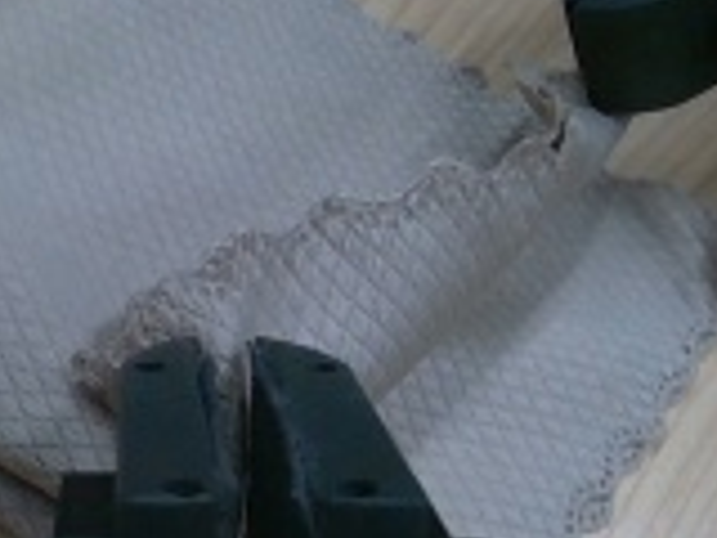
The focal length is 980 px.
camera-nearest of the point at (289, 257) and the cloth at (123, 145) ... point at (289, 257)
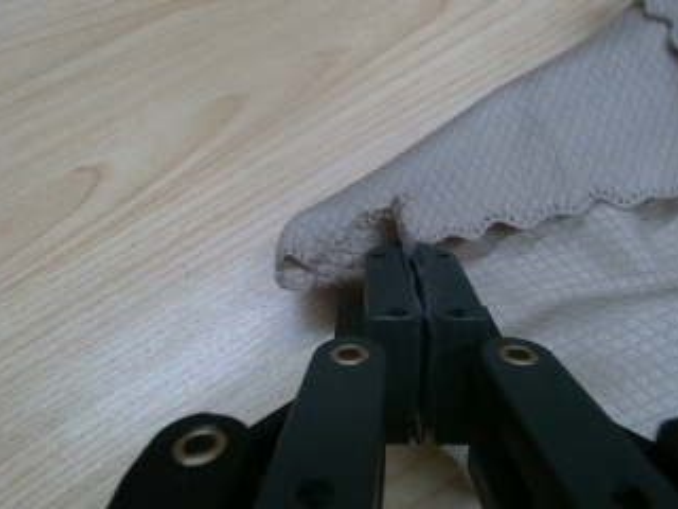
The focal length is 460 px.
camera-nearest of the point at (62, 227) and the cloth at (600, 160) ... cloth at (600, 160)
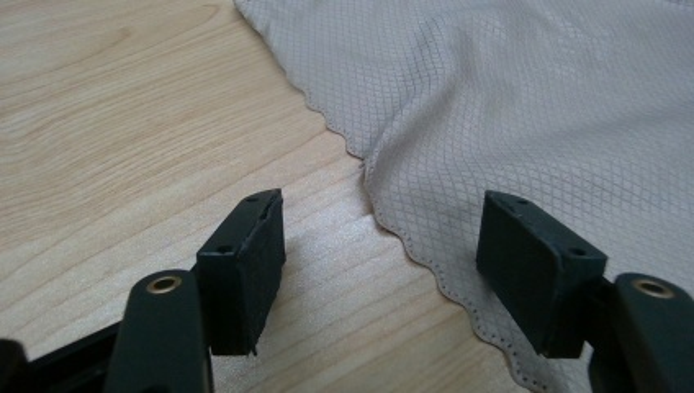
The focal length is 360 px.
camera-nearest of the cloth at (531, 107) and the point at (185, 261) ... point at (185, 261)
